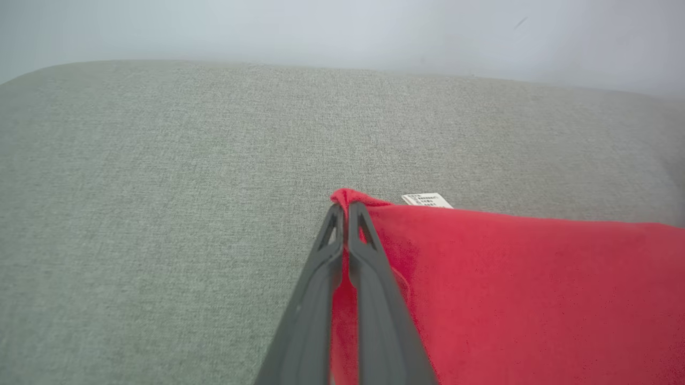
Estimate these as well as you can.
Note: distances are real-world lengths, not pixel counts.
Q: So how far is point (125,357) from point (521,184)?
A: That's roughly 9.9 inches.
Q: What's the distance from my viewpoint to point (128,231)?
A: Somewhere near 5.6 inches.
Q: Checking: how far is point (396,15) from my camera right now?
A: 12.9 inches.
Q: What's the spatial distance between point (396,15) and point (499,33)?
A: Roughly 6.1 inches in a straight line.
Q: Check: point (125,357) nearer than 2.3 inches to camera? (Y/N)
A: N
